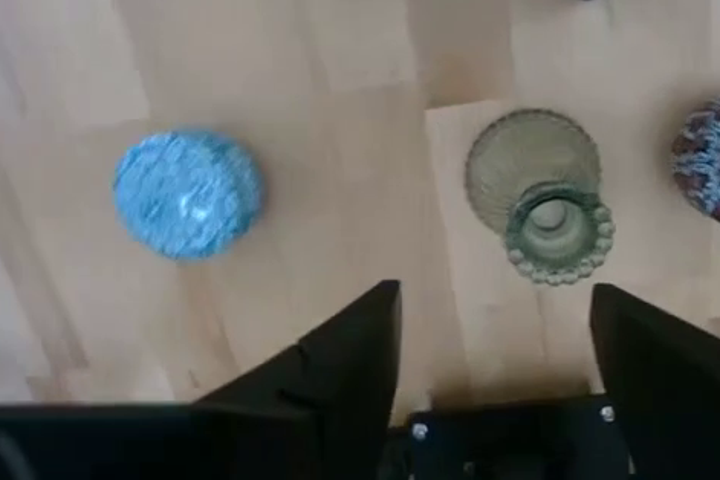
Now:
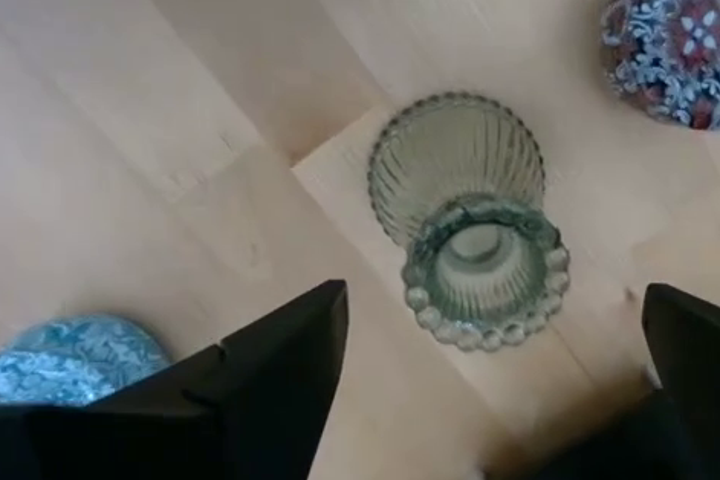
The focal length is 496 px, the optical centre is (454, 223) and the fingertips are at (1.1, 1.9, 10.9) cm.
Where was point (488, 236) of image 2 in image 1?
[562, 212]
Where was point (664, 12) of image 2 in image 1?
out of view
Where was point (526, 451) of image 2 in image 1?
[472, 399]
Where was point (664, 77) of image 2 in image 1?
[711, 174]
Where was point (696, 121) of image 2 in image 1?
[716, 212]
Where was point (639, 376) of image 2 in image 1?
[582, 382]
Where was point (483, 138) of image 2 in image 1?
[574, 155]
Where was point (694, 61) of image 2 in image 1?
out of view
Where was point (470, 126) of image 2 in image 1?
[567, 142]
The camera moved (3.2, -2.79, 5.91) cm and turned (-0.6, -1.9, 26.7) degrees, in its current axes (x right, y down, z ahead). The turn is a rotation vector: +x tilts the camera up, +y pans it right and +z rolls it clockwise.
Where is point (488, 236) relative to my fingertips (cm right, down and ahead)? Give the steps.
Same point in image 1: (562, 212)
Lens distortion: small
Corrected for the turn = (562, 212) rotated by (0.6, 1.9, -26.7) degrees = (561, 155)
Disparity in y = 155 - 236 = -81 px
Pixels from centre = 155 - 223 = -68 px
Depth = (focal length * move down - pixels from centre * move ahead) / disparity = (496 * (-2.79) - (-68) * 5.91) / (-81) = (-1383.84 - (-401.88)) / (-81) = -981.96 / (-81) = 12.1 cm
Right of the camera = (x - centre x) * depth / focal length = (488 - 454) * 12.1 / 496 = 0.8 cm
Down from the camera = (y - centre y) * depth / focal length = (236 - 223) * 12.1 / 496 = 0.3 cm
From the fingertips = (right, down, depth) - fingertips = (0.8, 0.3, 12.1) - (1.1, 1.9, 10.9) = (-0.3, -1.6, 1.2) cm
If I closed now, would that point be between the fingertips? no
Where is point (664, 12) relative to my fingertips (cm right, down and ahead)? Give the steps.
Same point in image 1: out of view, so can't triangulate
Estimated depth ≈ 14.3 cm
Right of the camera = (x - centre x) * depth / focal length = (664 - 454) * 14.3 / 496 = 6.1 cm
Down from the camera = (y - centre y) * depth / focal length = (12 - 223) * 14.3 / 496 = -6.1 cm
From the fingertips = (right, down, depth) - fingertips = (6.1, -6.1, 14.3) - (1.1, 1.9, 10.9) = (5.0, -8.0, 3.4) cm
If I closed now, would that point be between the fingertips? no
